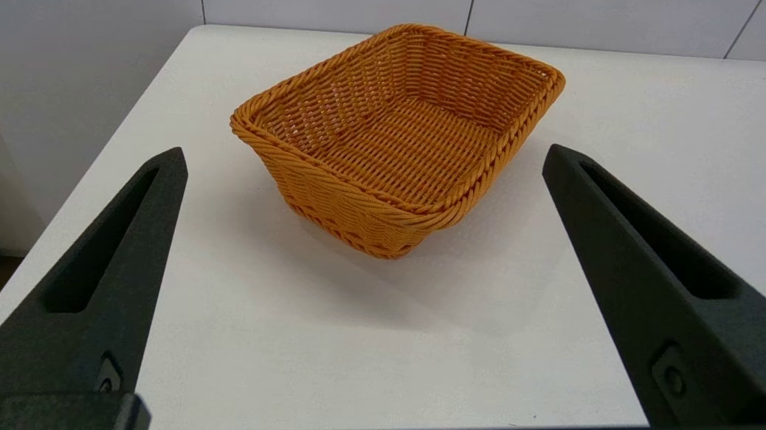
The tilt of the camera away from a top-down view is 46 degrees.
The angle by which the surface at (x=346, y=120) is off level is 74 degrees.
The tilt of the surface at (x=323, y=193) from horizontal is 72 degrees.
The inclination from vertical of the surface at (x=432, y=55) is 6 degrees.
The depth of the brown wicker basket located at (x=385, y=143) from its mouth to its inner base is 8.1 cm.
